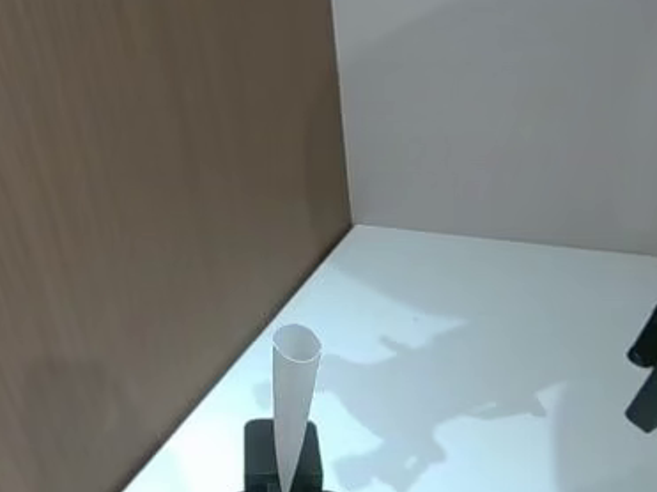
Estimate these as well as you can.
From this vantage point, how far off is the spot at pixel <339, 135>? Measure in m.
Approximately 0.772 m
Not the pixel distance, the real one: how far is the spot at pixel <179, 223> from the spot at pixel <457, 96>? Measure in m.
Approximately 0.326 m
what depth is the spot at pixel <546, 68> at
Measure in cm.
Approximately 65.9 cm
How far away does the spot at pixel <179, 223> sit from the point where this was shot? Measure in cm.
Approximately 52.4 cm
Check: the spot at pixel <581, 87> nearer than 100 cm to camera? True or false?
True
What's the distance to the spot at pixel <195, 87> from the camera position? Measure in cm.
Approximately 51.8 cm
